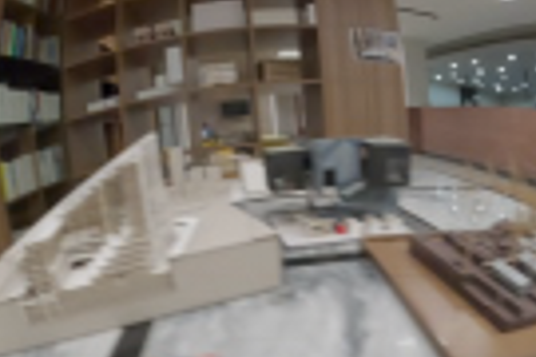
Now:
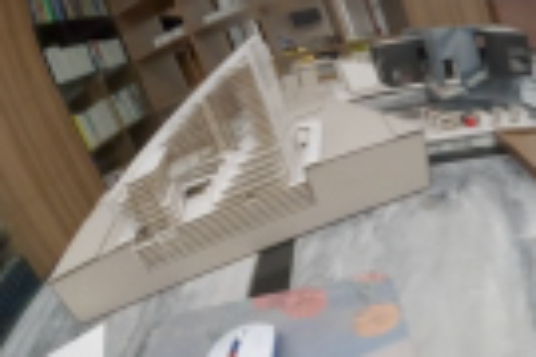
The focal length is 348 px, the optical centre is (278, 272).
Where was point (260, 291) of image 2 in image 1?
out of view
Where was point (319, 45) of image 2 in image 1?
[236, 140]
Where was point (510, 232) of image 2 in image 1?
[345, 327]
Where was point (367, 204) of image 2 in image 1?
[220, 296]
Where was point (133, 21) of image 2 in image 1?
[76, 79]
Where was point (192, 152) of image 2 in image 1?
[84, 229]
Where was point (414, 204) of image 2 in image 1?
[263, 300]
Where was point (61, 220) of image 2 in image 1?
out of view
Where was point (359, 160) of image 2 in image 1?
[217, 257]
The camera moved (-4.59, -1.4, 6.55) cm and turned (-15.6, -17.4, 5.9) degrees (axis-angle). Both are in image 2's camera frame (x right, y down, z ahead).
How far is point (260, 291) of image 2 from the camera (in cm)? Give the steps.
Match in image 1: out of view, so can't triangulate
Depth by eye ≈ 37.9 cm
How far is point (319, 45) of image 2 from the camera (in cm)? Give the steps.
Match in image 1: (236, 140)
Lens distortion: too large to triangulate
Depth by eye ≈ 276.8 cm
